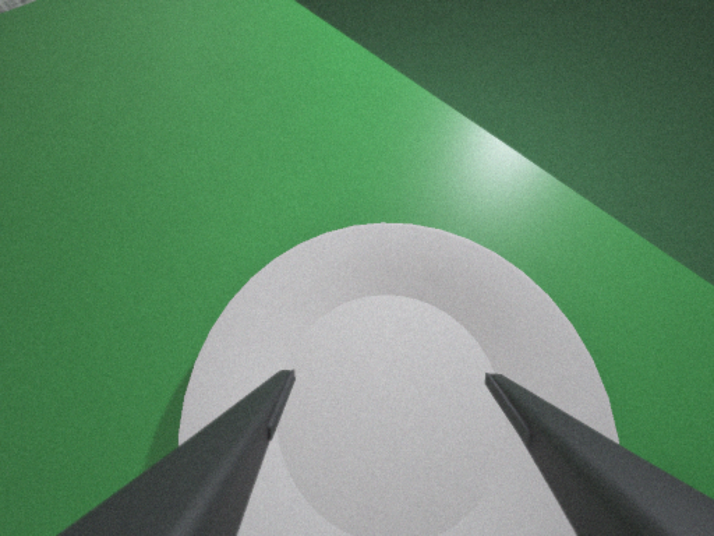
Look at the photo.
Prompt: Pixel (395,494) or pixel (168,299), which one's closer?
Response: Pixel (395,494)

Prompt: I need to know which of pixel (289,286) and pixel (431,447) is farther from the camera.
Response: Pixel (289,286)

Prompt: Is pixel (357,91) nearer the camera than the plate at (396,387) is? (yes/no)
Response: No

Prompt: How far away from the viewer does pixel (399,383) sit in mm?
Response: Approximately 200 mm

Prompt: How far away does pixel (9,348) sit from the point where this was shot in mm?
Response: Approximately 232 mm

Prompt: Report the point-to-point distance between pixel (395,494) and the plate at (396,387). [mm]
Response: Approximately 55 mm

